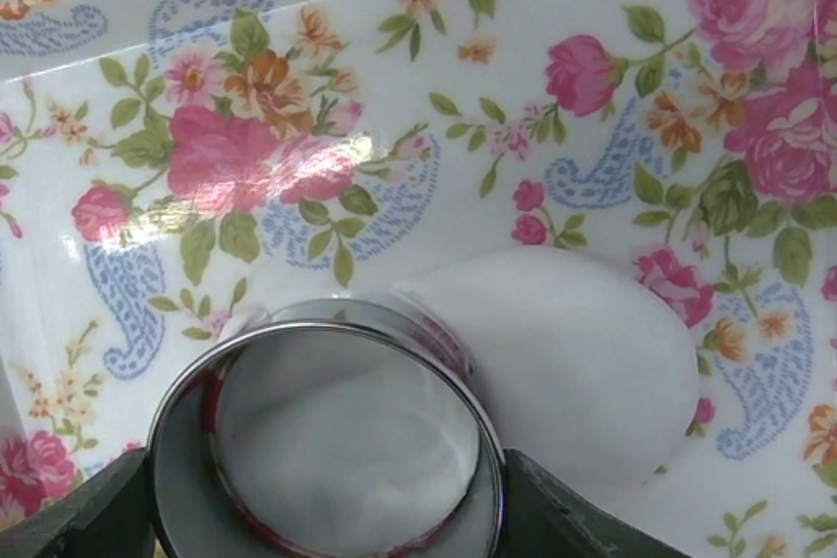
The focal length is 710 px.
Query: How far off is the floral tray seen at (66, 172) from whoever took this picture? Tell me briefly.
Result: The camera is 6.3 inches from the floral tray seen at (66, 172).
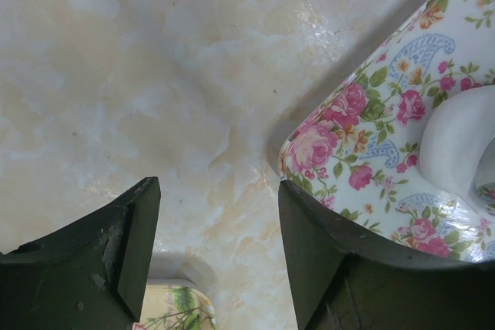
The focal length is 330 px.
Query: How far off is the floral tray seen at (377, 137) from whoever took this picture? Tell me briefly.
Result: The camera is 7.8 inches from the floral tray seen at (377, 137).
